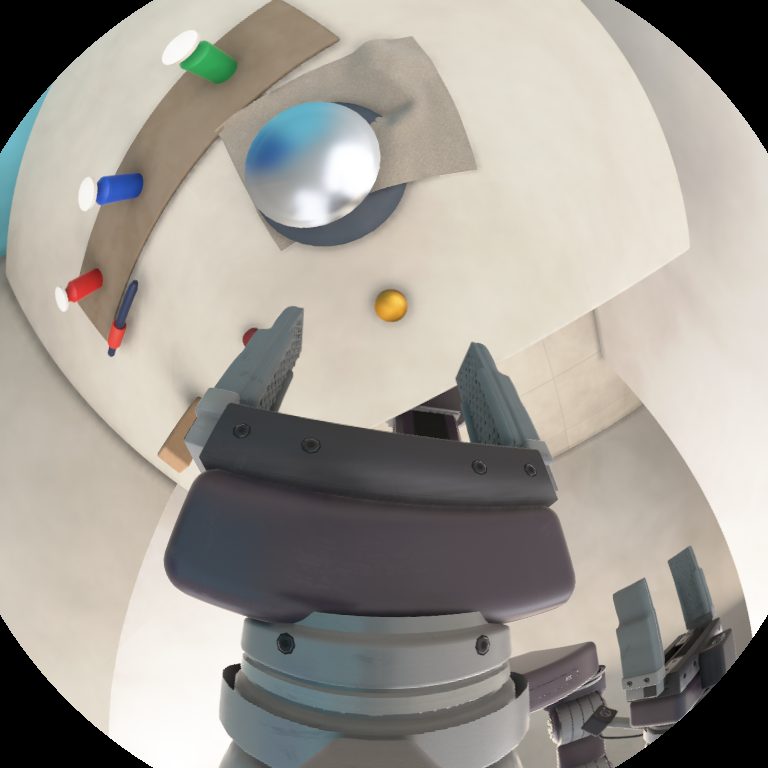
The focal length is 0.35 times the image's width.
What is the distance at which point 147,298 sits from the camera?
27.6 cm

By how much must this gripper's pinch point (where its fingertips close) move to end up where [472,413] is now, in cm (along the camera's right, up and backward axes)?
(4.4, -3.7, 2.1)

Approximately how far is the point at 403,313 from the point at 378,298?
0.032 metres

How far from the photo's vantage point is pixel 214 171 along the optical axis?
0.190 m

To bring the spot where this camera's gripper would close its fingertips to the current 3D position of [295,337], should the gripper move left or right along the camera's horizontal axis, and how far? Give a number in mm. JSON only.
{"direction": "left", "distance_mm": 45}

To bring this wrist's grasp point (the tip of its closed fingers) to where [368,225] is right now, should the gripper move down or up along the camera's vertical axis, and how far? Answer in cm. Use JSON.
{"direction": "up", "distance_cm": 13.1}

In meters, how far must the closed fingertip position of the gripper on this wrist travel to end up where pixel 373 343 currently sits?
0.176

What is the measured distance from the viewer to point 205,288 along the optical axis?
0.276 meters

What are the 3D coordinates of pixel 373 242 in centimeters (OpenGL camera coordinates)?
(-1.1, 14.6, -25.3)

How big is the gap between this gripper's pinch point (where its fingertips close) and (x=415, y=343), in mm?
178

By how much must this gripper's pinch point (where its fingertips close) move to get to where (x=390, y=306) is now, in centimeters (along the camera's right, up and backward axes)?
(0.6, 6.1, -13.0)

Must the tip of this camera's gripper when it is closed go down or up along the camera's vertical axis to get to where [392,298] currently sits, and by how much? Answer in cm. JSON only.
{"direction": "up", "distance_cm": 6.8}

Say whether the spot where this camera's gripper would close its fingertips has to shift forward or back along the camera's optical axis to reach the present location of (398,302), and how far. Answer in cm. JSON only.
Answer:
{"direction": "forward", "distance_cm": 12.7}

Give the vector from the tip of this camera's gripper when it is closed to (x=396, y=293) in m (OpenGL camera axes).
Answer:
(0.012, 0.073, -0.123)

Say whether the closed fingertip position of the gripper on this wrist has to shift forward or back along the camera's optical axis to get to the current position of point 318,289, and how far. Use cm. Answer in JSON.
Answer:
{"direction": "forward", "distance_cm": 13.2}

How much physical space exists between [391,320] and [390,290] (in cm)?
3.4

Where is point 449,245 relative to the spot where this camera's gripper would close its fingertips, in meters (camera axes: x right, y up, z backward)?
(0.068, 0.122, -0.100)

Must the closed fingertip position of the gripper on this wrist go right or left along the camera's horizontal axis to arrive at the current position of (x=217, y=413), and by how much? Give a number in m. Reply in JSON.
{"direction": "left", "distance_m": 0.051}

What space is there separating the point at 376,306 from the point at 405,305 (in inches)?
1.23

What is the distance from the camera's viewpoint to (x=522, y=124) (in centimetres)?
15.8
